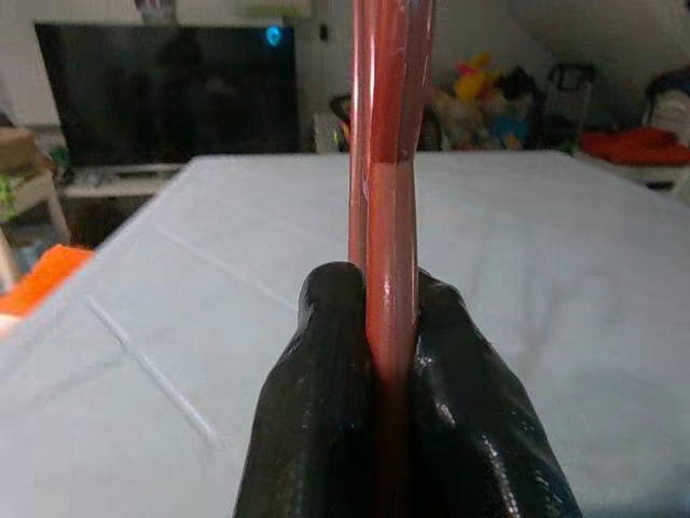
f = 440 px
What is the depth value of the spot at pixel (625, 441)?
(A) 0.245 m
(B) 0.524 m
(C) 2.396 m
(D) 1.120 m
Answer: (A) 0.245 m
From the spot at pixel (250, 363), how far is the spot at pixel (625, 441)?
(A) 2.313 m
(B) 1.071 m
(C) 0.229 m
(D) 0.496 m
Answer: (C) 0.229 m
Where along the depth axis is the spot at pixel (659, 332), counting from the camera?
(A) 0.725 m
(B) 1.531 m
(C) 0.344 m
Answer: (C) 0.344 m
